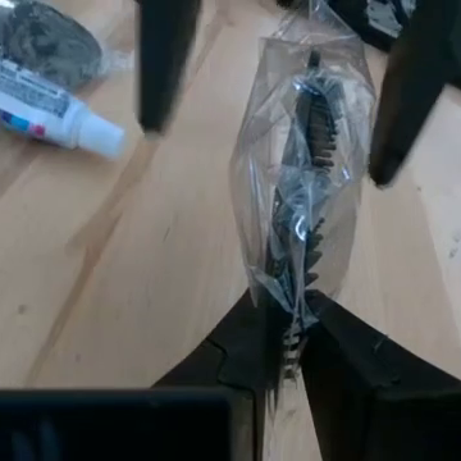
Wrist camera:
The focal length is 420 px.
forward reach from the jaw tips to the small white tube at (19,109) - 4 inches.
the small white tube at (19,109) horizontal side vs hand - Left.
